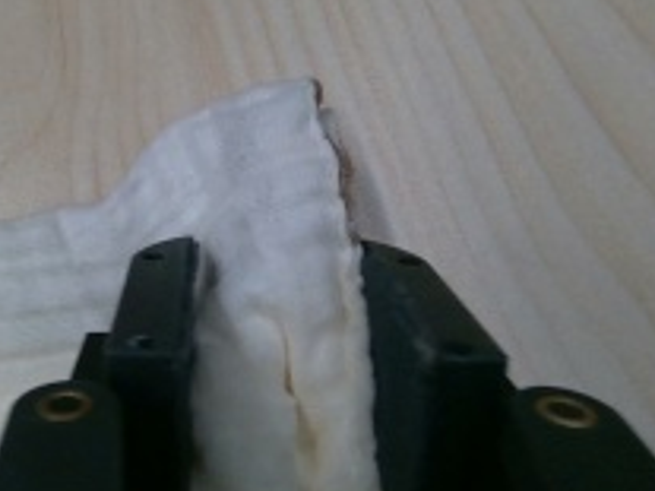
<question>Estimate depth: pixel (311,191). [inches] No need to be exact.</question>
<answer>~4 in</answer>
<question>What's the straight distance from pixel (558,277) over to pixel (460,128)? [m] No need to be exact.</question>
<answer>~0.03 m</answer>
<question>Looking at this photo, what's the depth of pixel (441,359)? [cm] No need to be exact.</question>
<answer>~7 cm</answer>
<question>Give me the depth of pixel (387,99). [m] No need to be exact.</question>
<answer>~0.14 m</answer>
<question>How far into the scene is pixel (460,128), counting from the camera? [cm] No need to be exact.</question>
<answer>~14 cm</answer>
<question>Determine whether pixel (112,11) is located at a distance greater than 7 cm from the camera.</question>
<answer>yep</answer>
